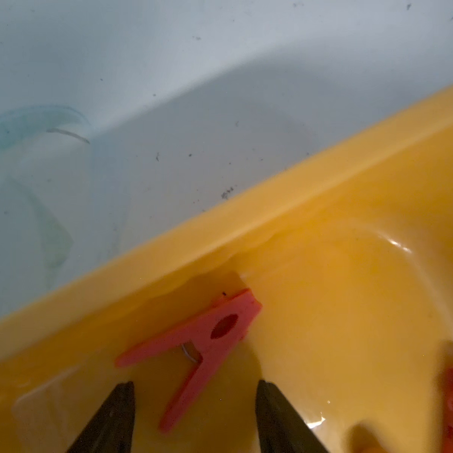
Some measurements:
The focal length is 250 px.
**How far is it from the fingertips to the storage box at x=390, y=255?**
3.6 inches.

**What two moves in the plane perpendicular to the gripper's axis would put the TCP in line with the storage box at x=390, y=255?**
3.1 inches to the right, 1.5 inches up.

